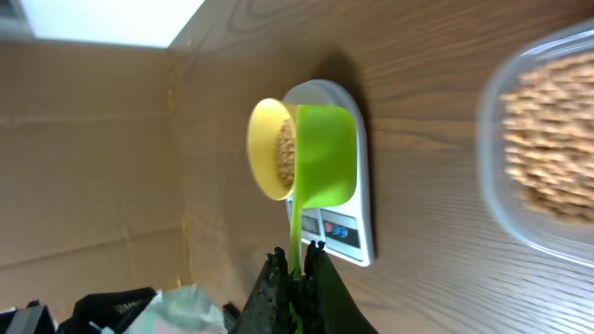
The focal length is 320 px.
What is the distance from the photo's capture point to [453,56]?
27.0cm

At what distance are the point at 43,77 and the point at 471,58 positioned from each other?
3.458ft

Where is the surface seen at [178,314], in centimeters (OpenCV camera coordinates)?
(-42.1, 52.4, 111.3)

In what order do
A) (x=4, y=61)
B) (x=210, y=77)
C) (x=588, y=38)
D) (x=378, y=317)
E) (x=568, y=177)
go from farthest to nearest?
(x=4, y=61) → (x=210, y=77) → (x=378, y=317) → (x=568, y=177) → (x=588, y=38)

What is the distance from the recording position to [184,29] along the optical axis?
33.98 inches

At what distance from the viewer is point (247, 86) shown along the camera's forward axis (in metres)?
0.589

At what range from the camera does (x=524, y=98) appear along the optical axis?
0.178 metres

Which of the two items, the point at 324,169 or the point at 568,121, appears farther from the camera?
the point at 568,121

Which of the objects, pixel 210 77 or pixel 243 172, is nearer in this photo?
pixel 243 172

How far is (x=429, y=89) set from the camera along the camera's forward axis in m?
0.292

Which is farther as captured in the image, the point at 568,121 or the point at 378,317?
the point at 378,317

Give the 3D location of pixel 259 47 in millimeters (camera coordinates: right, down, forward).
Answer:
(-63, -202, 534)

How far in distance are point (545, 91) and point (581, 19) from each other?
0.249ft

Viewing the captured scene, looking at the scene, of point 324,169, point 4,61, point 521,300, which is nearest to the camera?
point 324,169

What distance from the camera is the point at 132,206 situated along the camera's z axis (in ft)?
3.299

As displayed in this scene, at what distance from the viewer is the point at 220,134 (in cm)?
72.4

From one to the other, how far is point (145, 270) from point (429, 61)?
3.522 ft

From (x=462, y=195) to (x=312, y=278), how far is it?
0.808 ft

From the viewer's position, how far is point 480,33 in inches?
9.85

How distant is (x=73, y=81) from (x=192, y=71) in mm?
375

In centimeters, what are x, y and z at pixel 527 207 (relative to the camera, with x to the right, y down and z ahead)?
(13.4, 2.3, 18.7)

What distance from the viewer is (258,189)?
1.969 feet

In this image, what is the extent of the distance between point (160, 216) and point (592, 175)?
3.579 ft
